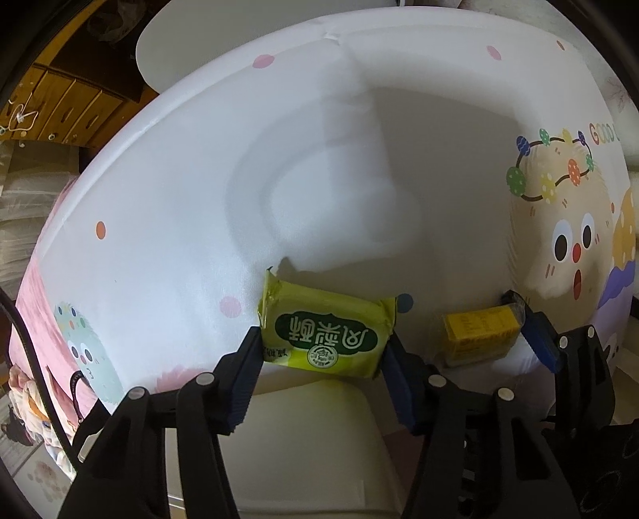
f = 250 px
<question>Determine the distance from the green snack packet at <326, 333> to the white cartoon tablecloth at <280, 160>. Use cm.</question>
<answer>Around 8.3 cm.</answer>
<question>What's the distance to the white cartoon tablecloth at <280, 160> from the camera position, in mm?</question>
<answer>107 mm, roughly.</answer>
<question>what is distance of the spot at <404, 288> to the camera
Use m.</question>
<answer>Looks like 0.118 m.</answer>
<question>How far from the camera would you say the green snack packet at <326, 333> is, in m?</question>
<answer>0.107 m from the camera.</answer>
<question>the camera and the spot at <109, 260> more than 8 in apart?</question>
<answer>nope</answer>
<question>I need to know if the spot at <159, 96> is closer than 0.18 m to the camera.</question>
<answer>yep</answer>
